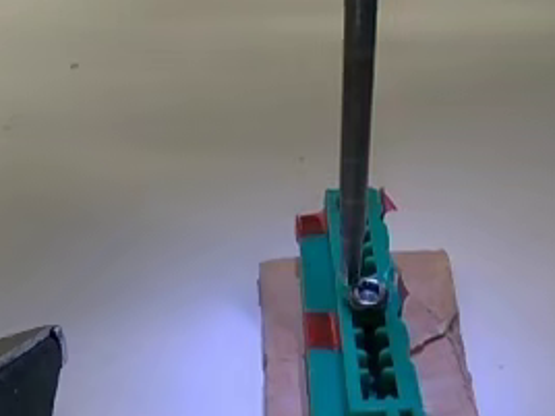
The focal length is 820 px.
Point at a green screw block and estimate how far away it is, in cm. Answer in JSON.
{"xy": [367, 408], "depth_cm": 8.8}
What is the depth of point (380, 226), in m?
0.108
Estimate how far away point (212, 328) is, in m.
0.121
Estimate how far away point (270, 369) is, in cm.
10.9
